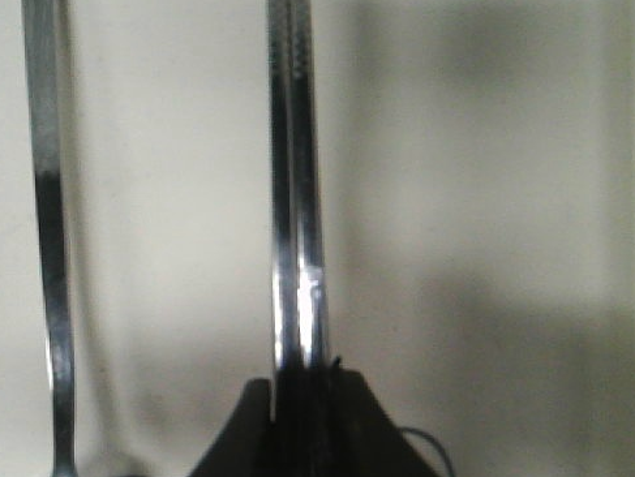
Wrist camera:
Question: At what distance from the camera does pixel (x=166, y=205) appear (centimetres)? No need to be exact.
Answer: ~16 cm

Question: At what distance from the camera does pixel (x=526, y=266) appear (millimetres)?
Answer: ~154 mm

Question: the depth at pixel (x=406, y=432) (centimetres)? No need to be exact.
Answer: ~15 cm

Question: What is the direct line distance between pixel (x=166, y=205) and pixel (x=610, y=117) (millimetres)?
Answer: ~107 mm

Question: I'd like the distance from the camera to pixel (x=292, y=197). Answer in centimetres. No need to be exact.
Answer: ~11 cm

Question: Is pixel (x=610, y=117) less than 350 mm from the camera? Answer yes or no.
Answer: yes

